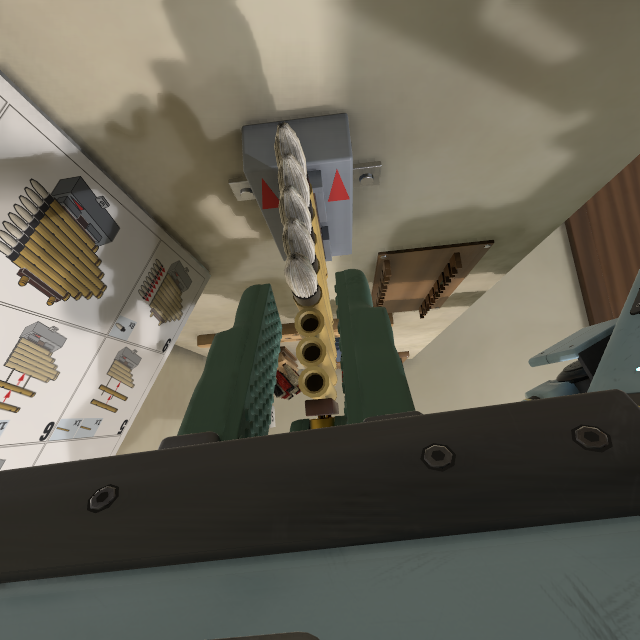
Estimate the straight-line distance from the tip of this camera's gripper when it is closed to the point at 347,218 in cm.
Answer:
14.9

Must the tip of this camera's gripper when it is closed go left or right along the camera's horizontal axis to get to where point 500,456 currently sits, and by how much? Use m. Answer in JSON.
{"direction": "right", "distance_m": 0.029}

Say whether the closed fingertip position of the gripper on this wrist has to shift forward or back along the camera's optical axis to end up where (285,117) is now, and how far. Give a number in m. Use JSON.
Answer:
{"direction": "forward", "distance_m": 0.074}

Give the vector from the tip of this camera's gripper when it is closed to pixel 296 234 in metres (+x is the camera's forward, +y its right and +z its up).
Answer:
(0.005, -0.004, 0.025)

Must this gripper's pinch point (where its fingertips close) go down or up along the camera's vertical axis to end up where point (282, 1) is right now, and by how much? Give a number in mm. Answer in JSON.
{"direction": "up", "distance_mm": 120}

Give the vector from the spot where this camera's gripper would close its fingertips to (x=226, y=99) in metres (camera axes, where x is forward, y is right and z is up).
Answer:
(0.058, -0.043, 0.106)

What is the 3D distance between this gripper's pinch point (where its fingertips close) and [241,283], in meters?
0.35

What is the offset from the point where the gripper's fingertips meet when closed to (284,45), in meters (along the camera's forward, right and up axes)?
(0.031, -0.011, 0.115)

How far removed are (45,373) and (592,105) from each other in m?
0.38

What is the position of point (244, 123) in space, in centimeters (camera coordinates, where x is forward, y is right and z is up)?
(22.9, -4.2, 10.9)

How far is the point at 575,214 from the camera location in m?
1.44

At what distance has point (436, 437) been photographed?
0.06m

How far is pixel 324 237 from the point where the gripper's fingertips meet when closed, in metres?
0.15

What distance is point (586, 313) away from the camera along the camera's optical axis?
4.560 feet

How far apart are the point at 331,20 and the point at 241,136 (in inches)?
3.35

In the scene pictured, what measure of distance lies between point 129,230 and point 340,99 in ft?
0.57

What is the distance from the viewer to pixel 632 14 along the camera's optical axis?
0.600ft

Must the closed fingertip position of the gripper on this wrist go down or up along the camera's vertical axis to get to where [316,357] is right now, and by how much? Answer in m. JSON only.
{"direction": "down", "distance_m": 0.025}

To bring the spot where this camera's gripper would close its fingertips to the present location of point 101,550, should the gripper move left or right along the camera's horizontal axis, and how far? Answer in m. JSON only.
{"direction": "left", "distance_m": 0.025}

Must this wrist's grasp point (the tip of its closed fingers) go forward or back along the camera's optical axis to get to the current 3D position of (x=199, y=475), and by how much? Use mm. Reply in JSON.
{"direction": "back", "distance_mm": 90}
